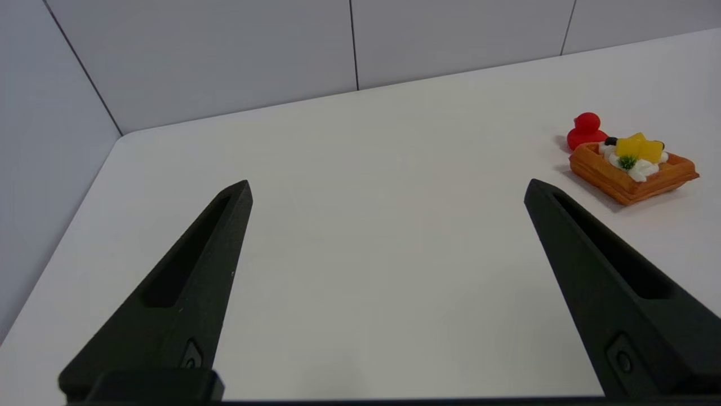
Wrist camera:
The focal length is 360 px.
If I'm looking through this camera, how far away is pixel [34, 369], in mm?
approximately 290 millimetres

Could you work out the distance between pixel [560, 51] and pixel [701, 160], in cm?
approximately 36.1 centimetres

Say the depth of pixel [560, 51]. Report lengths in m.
approximately 0.685 metres

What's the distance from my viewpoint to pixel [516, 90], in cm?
approximately 59.2 centimetres

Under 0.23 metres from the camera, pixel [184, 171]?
no

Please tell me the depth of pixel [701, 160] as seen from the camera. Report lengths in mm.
approximately 418 millimetres

